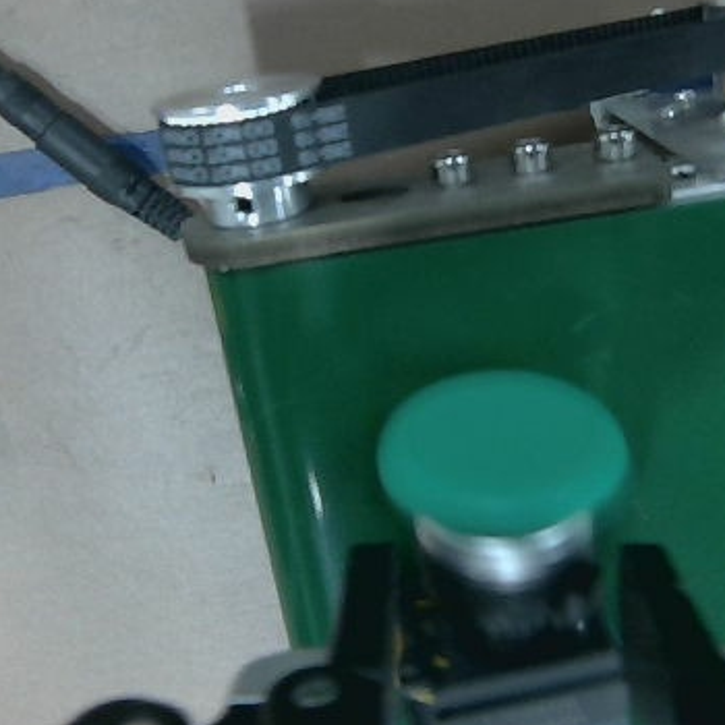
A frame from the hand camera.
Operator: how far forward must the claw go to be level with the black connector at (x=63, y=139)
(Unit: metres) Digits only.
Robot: 0.059
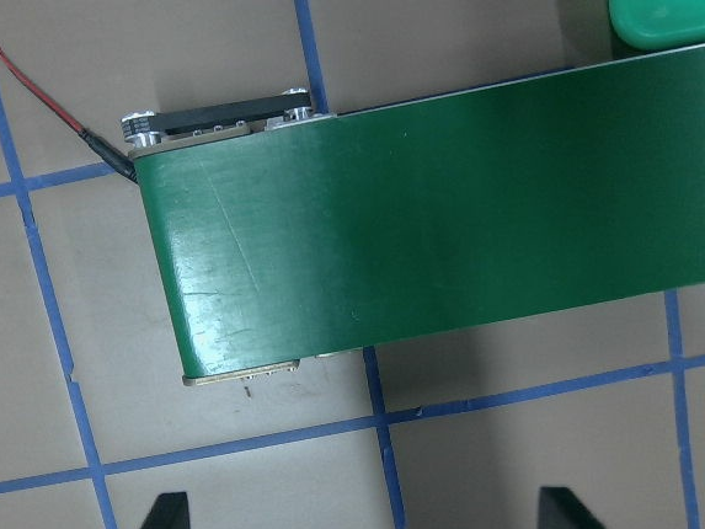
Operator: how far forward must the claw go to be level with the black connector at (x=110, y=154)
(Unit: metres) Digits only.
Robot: 0.283
